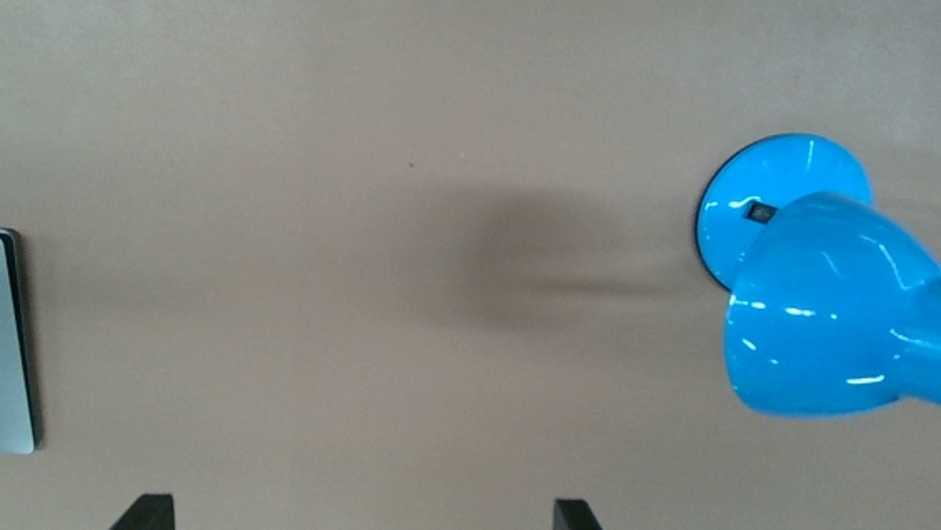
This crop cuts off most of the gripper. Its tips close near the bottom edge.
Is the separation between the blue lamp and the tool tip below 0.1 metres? no
